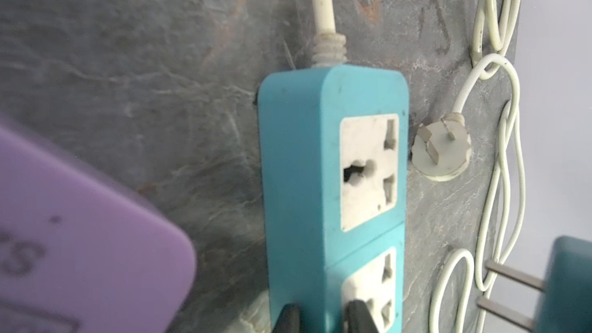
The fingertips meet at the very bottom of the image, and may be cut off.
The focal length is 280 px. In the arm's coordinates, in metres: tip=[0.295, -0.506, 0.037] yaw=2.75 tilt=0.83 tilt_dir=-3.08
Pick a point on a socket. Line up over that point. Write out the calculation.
Socket: at (375, 294)
Spot straight below the gripper: (314, 321)
Offset right in the image ≈ 0.023 m
Offset up in the image ≈ 0.003 m
Image right, in the arm's axes = (cos(yaw), sin(yaw)) = (cos(2.75), sin(2.75)) = (-0.924, 0.382)
Image up, in the arm's axes = (-sin(yaw), cos(yaw)) = (-0.382, -0.924)
Move = offset right × image right + offset up × image up = 0.023 × (-0.924, 0.382) + 0.003 × (-0.382, -0.924) = (-0.022, 0.006) m
Target = tip + move = (0.295, -0.506) + (-0.022, 0.006) = (0.273, -0.500) m
Distance to move = √((-0.022)² + 0.006²) = 0.023 m
Lined up before moving (within 0.02 m)? 0.023 ≥ 0.02, so no
